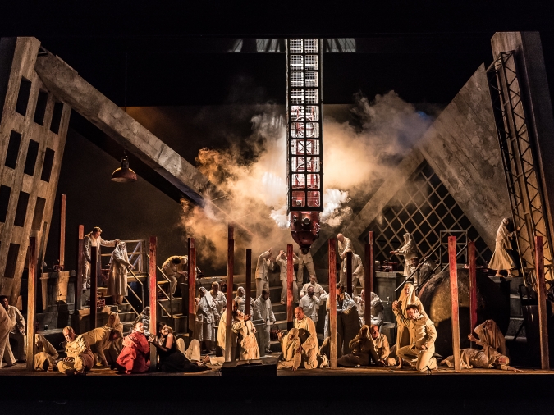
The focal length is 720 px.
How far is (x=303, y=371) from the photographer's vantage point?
1043 cm

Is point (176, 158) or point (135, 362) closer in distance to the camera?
point (135, 362)

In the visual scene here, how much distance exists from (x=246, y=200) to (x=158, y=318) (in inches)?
198

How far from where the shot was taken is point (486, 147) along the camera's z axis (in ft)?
47.6

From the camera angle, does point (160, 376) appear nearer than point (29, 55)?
Yes

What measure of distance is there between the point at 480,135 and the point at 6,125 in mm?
9102

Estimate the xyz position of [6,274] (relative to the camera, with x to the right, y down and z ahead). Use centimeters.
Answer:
(-508, 126, 1337)

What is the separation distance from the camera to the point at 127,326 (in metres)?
12.7

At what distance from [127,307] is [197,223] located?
4.29m

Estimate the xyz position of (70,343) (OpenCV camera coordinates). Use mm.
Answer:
(-2976, 1963, 10295)

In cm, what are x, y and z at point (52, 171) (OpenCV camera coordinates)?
(-471, -75, 1492)

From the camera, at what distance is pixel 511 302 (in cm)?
1264

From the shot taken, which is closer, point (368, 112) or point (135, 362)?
point (135, 362)

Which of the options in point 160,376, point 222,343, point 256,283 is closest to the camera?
point 160,376

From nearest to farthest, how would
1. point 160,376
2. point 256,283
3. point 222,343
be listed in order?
point 160,376 → point 222,343 → point 256,283

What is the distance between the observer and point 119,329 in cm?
1090

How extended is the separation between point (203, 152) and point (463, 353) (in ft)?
28.6

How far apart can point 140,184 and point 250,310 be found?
597 cm

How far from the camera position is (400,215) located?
57.0 feet

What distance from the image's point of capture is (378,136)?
17.3m

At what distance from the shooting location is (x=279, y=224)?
17.1 m

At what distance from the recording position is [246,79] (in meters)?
17.0

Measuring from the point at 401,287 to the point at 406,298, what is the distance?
10.5ft
